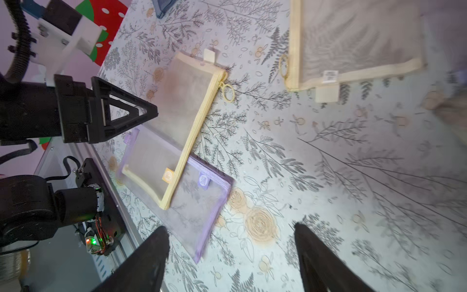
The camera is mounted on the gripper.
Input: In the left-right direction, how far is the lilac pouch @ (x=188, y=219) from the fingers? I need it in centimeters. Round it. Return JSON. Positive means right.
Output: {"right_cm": -7}
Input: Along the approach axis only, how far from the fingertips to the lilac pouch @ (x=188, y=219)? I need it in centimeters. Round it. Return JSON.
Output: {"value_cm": 11}
